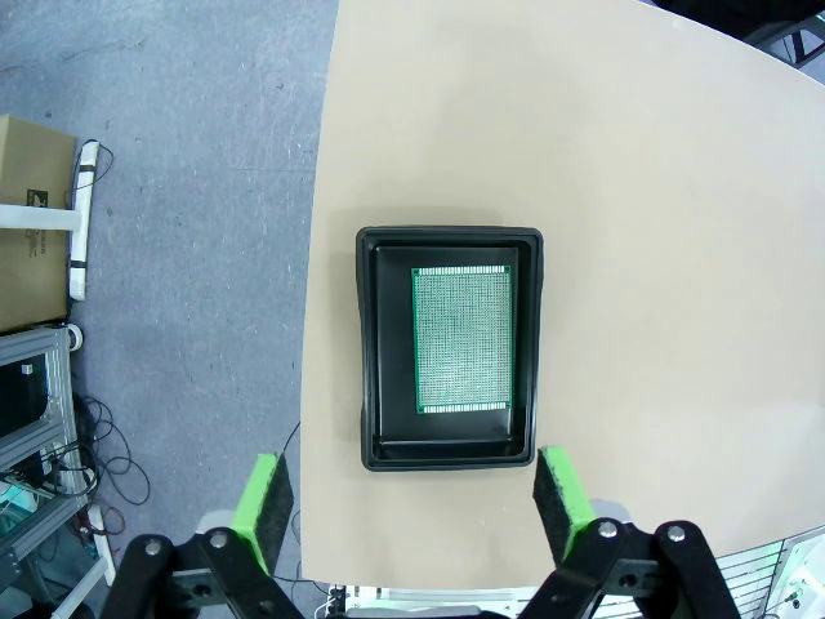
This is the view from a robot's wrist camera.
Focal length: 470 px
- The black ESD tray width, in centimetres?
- 13.2cm
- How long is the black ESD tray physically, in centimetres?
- 18.7cm
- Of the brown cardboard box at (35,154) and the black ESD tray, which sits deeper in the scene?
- The brown cardboard box
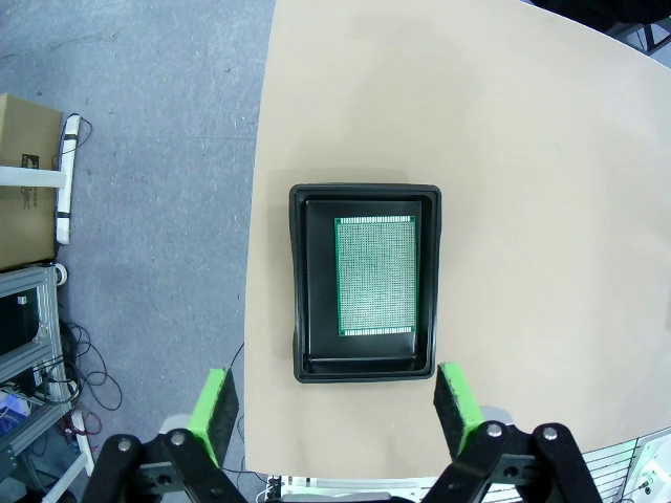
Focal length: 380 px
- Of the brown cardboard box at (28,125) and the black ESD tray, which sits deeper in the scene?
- The brown cardboard box
